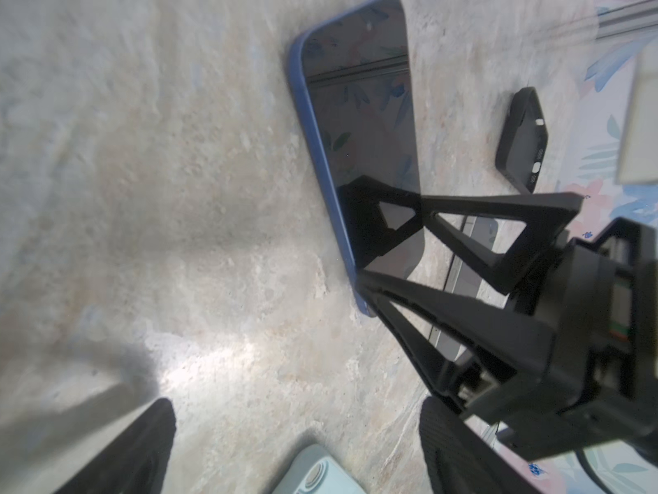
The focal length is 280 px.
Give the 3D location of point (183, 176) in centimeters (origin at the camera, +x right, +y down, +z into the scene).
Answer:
(-4.9, -2.2, 8.7)

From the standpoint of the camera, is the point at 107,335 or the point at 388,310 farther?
the point at 388,310

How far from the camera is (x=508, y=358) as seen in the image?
0.343 feet

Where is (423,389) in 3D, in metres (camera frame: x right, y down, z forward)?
(0.094, 0.137, 0.294)

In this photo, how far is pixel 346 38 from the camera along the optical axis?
0.371 ft

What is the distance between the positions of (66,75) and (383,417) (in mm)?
273

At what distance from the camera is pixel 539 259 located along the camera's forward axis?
0.17 meters

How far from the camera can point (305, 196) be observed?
0.418 ft

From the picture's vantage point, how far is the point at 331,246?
5.80 inches

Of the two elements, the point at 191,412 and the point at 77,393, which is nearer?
the point at 77,393

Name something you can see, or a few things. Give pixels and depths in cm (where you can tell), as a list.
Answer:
- light blue case (310, 470)
- black case (522, 137): 32.1 cm

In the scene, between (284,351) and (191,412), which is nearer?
(191,412)

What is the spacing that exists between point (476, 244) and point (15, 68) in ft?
0.71

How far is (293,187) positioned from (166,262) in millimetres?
60

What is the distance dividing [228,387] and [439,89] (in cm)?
20.8

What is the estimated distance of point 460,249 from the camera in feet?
0.63

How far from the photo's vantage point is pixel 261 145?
10.6 cm

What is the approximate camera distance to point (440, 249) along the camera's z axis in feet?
0.82
